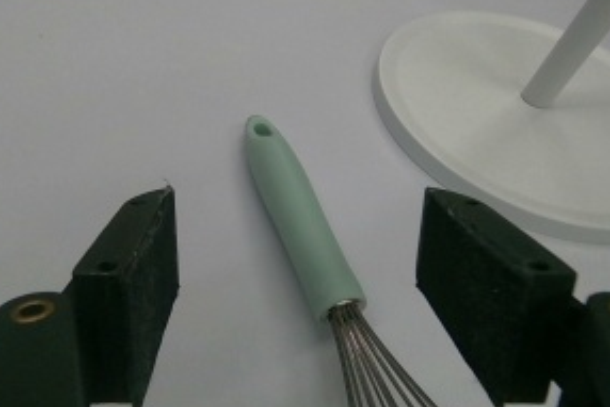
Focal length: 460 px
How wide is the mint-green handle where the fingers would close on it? 0.9 in
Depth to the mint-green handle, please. 7.2 in
